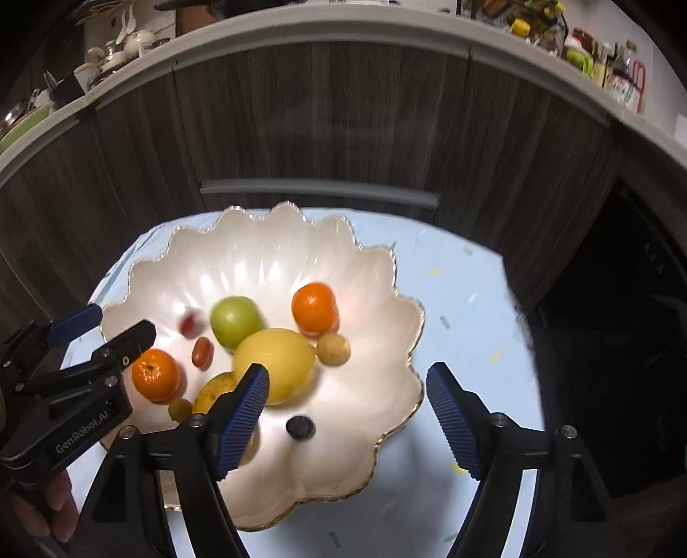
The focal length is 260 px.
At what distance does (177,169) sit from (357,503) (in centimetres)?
75.0

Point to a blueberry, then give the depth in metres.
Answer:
[301,428], 0.177 metres

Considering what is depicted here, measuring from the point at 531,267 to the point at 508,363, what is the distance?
547mm

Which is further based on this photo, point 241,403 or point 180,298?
point 180,298

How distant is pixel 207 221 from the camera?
35.5cm

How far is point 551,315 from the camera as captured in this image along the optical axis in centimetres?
58.8

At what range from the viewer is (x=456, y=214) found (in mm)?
548

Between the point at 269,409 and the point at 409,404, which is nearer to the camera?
the point at 409,404

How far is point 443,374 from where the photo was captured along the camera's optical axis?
100 millimetres

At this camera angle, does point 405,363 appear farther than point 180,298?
No

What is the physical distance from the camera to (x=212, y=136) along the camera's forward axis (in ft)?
1.50

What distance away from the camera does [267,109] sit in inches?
16.13

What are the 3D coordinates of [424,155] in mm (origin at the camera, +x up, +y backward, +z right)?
(279, -455, 152)

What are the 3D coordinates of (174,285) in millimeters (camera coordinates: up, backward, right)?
(12, -239, -184)

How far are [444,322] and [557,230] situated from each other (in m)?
0.53

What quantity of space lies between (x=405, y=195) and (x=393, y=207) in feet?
0.13

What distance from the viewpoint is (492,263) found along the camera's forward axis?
298mm

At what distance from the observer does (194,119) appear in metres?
0.42
